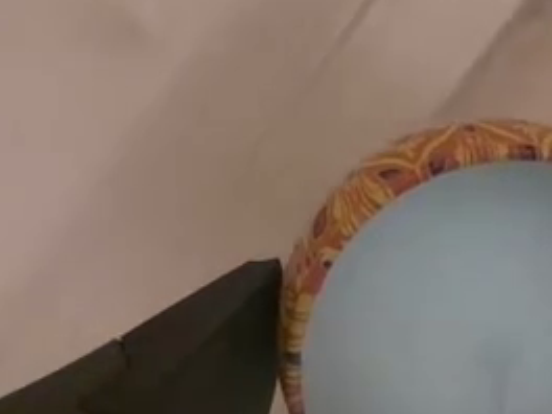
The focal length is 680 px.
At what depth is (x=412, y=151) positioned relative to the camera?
0.086 metres

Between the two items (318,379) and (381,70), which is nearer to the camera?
(318,379)

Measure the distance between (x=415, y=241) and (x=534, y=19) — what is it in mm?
79

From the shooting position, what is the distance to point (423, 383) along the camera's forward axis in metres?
0.087

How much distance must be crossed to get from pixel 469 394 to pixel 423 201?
26 mm

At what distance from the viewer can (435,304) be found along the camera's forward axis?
8.6 centimetres

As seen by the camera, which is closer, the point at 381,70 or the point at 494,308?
the point at 494,308

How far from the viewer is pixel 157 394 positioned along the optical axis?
0.066 meters

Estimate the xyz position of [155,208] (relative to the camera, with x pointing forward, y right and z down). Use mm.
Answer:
(152, -24, 0)

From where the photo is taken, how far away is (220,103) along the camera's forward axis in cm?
14.8

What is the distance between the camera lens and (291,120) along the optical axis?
0.147m

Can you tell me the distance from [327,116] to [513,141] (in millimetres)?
68

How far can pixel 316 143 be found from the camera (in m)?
0.147

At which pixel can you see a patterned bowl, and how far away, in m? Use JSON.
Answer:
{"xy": [494, 333], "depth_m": 0.086}

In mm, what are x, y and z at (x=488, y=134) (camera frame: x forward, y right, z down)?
(83, 27, -9)

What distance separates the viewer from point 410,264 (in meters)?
0.085
